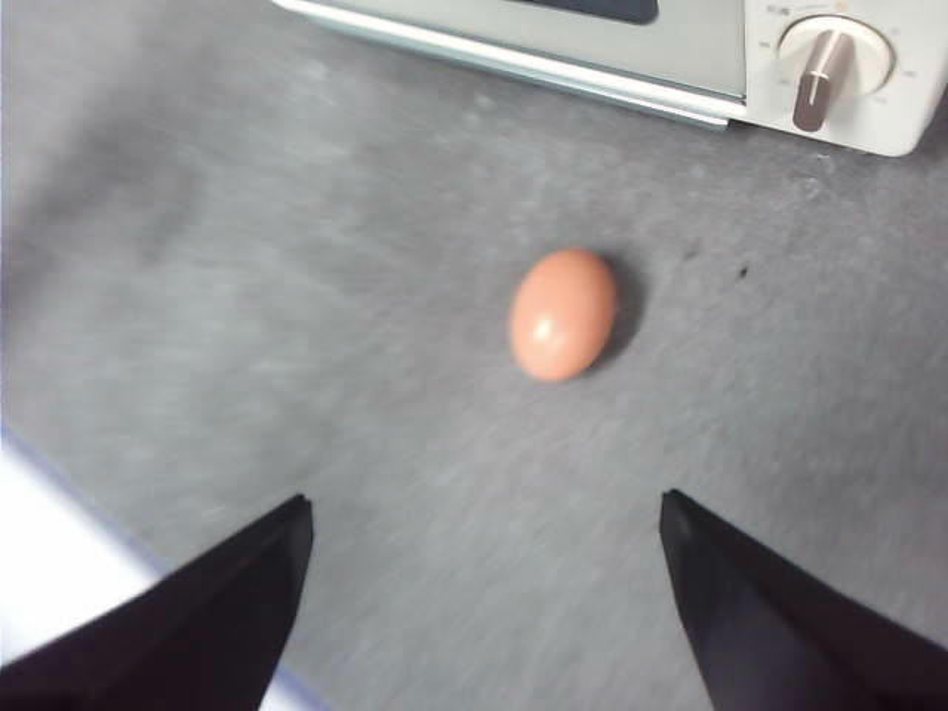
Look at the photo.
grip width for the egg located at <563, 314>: 0.045 m
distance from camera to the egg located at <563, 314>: 0.278 m
